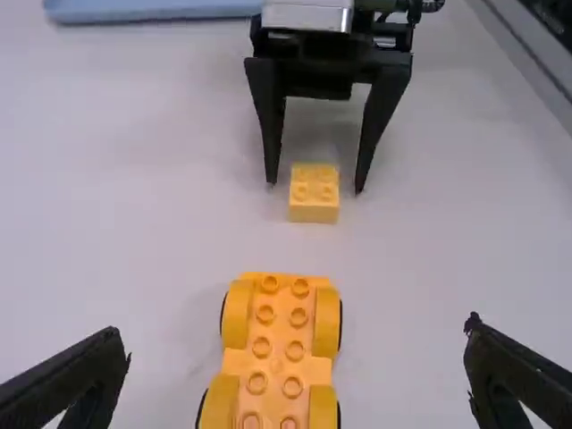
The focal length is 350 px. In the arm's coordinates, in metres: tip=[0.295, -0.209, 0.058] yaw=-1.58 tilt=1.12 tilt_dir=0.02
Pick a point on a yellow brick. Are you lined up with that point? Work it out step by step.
Yellow brick: at (313, 192)
Going straight down, the gripper lands at: (305, 396)
Gap right in the image ≈ 0.007 m
Gap up in the image ≈ 0.122 m
Image right, in the arm's axes = (cos(yaw), sin(yaw)) = (cos(-1.58), sin(-1.58)) = (-0.009, -1.000)
Image up, in the arm's axes = (-sin(yaw), cos(yaw)) = (1.000, -0.009)
Move = gap right × image right + gap up × image up = 0.007 × (-0.009, -1.000) + 0.122 × (1.000, -0.009) = (0.122, -0.008) m
New position = tip + move = (0.295, -0.209) + (0.122, -0.008) = (0.417, -0.217) m
Length of the move = √(0.122² + (-0.008)²) = 0.122 m
Lined up (within 0.02 m)? 0.122 ≥ 0.02, so no
